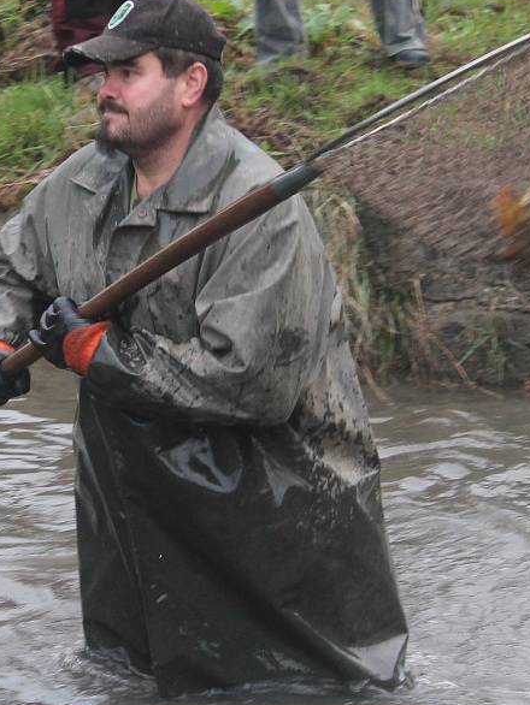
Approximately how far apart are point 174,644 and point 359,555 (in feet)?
1.67

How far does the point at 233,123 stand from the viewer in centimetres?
1472

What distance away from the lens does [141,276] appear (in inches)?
292

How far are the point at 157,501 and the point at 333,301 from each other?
647mm

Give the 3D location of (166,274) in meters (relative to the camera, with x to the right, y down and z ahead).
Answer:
(-0.22, -0.18, 7.75)

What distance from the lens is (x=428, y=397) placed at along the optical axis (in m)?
13.4

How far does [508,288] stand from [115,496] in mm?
5525

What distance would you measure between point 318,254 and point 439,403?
542 centimetres

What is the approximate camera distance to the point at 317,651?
8.26 meters

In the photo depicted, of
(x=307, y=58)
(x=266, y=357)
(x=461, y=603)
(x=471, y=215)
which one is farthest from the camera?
(x=307, y=58)

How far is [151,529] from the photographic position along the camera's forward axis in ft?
26.1

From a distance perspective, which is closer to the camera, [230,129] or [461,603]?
[230,129]

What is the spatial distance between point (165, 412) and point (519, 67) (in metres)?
4.92

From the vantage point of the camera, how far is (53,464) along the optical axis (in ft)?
40.3

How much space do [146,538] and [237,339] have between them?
77 centimetres

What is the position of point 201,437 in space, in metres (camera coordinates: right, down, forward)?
(-0.15, 0.20, 7.85)

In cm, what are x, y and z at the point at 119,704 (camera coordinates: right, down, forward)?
(-37, 90, 866)

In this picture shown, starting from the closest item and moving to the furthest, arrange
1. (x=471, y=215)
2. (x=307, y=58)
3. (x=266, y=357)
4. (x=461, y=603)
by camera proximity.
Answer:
(x=266, y=357) < (x=461, y=603) < (x=471, y=215) < (x=307, y=58)

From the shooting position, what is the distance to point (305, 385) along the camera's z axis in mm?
7767

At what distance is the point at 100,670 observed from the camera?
897 cm

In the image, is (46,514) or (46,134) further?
(46,134)

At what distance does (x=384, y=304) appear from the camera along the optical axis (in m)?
13.5

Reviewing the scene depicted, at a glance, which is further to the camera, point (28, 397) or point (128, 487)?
point (28, 397)
